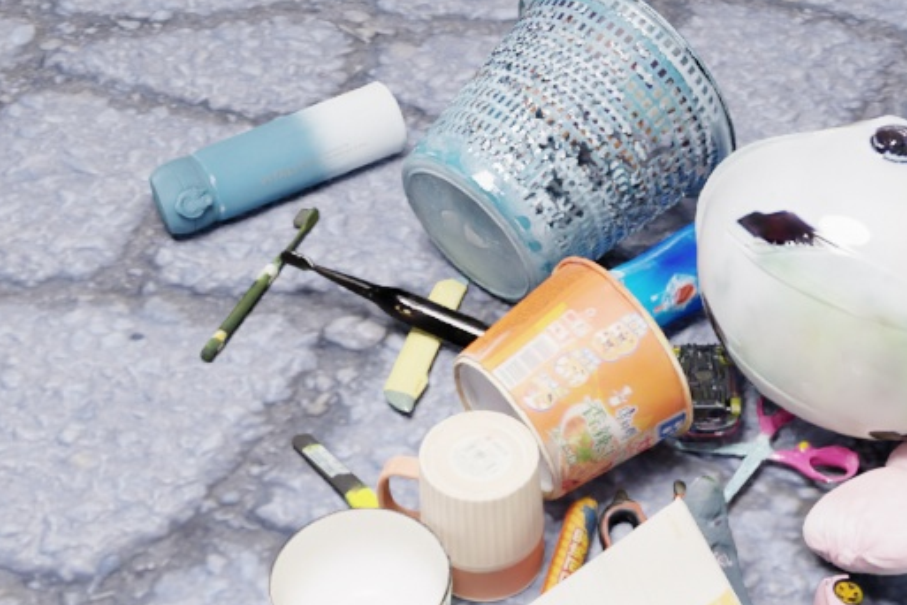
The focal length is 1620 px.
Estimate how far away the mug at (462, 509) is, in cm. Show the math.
Opposite edges: (469, 411), (469, 601)
Physical span across the view ≈ 12.7 cm
Span in the image = 601 − 411 = 190 px
Depth = focal length × physical span ÷ span in the image = 1620 × 12.7 ÷ 190 = 108.3 cm
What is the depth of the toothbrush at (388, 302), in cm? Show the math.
Opposite edges: (281, 254), (477, 338)
Physical span across the view ≈ 16.4 cm
Span in the image = √((477 − 281)² + (338 − 254)²) = 213 px
Depth = focal length × physical span ÷ span in the image = 1620 × 16.4 ÷ 213 = 124.7 cm
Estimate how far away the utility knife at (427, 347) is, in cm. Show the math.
Opposite edges: (453, 277), (397, 412)
Physical span across the view ≈ 11.3 cm
Span in the image = √((453 − 397)² + (412 − 277)²) = 146 px
Depth = focal length × physical span ÷ span in the image = 1620 × 11.3 ÷ 146 = 125.4 cm
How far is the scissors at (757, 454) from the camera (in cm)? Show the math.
Opposite edges: (679, 448), (860, 466)
Physical span across the view ≈ 13.1 cm
Span in the image = √((860 − 679)² + (466 − 448)²) = 182 px
Depth = focal length × physical span ÷ span in the image = 1620 × 13.1 ÷ 182 = 116.6 cm
